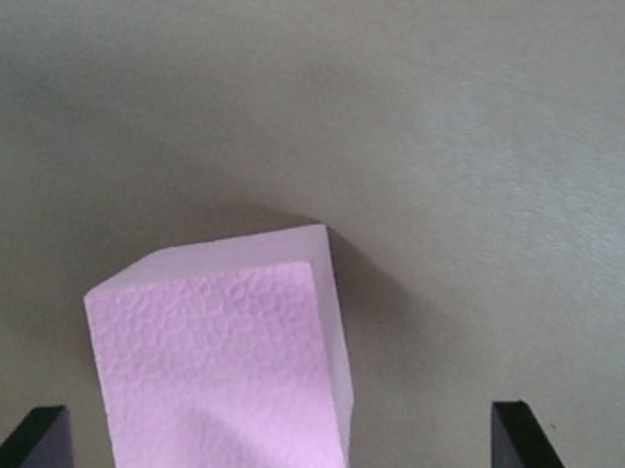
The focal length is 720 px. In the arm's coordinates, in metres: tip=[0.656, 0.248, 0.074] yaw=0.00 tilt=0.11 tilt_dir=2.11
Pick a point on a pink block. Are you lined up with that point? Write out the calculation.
Pink block: at (225, 393)
Spot straight below the gripper: (287, 400)
Error right in the picture ≈ -0.016 m
Error up in the picture ≈ 0.001 m
Picture right, in the arm's axes = (cos(yaw), sin(yaw)) = (cos(0.00), sin(0.00)) = (1.000, 0.000)
Picture up, in the arm's axes = (-sin(yaw), cos(yaw)) = (0.000, 1.000)
Move = error right × picture right + error up × picture up = -0.016 × (1.000, 0.000) + 0.001 × (0.000, 1.000) = (-0.016, 0.001) m
Goal = tip + move = (0.656, 0.248) + (-0.016, 0.001) = (0.640, 0.249) m
Distance to move = √((-0.016)² + 0.001²) = 0.016 m
Lined up (within 0.02 m)? 0.016 < 0.02, so yes
